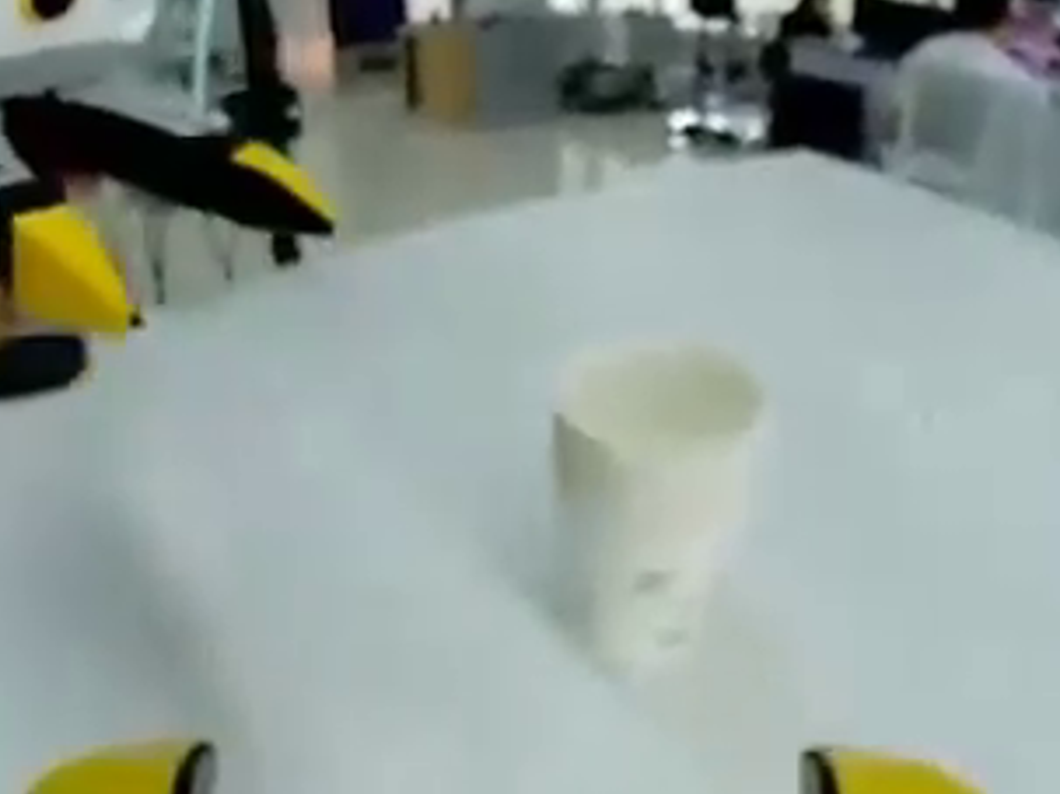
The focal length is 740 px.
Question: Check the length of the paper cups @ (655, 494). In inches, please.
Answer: The estimated length of the paper cups @ (655, 494) is 4.9 inches.

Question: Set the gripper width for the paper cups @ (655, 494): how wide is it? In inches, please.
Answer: The paper cups @ (655, 494) has a width of 2.6 inches.

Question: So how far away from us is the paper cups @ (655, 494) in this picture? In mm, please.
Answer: The camera is separated from the paper cups @ (655, 494) by 229 millimetres.

